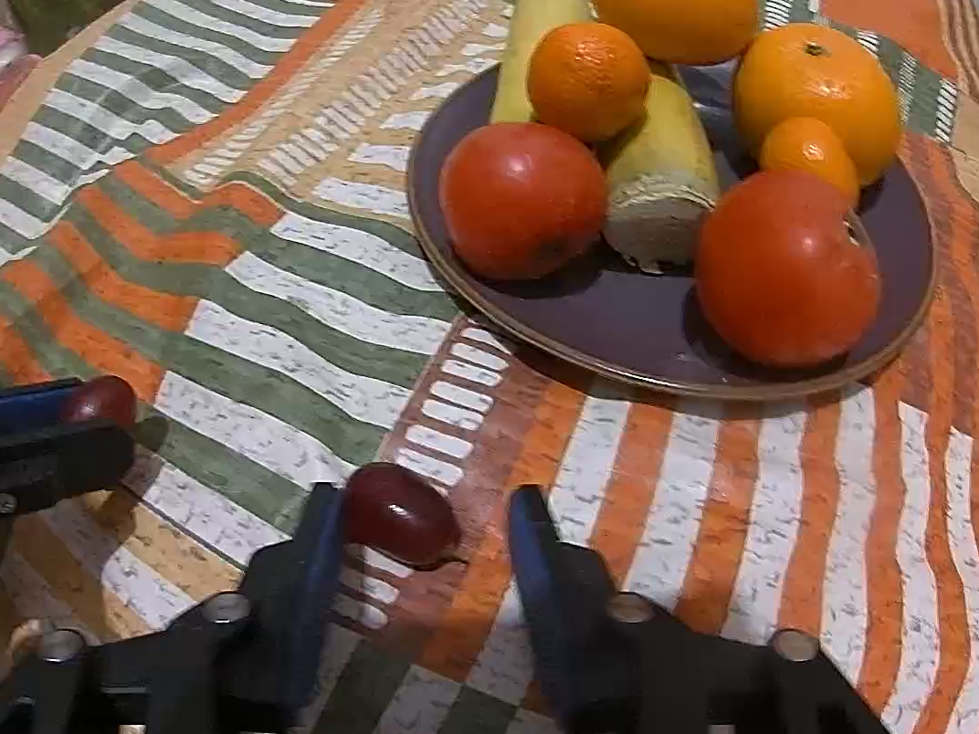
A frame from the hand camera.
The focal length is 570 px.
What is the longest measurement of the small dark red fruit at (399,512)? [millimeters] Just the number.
28
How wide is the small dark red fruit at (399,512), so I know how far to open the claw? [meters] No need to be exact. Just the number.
0.02
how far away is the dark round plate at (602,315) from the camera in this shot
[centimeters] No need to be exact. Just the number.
15
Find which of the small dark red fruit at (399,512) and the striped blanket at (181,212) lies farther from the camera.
striped blanket
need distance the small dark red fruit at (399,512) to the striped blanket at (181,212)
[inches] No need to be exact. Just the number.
7
